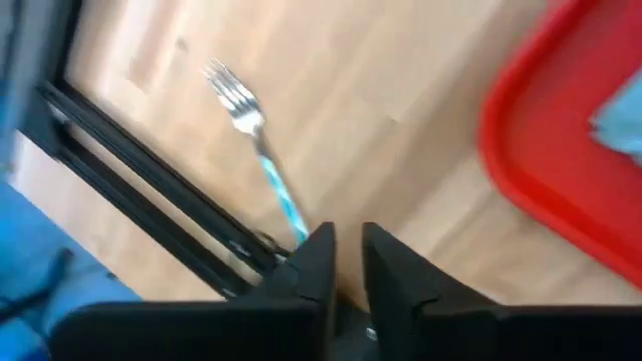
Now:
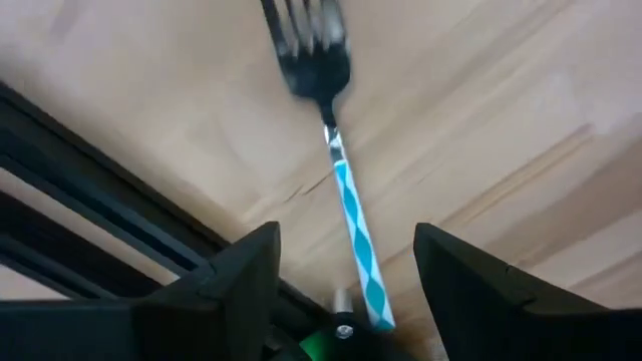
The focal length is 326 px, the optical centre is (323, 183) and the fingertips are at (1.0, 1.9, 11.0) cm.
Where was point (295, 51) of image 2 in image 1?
[233, 108]
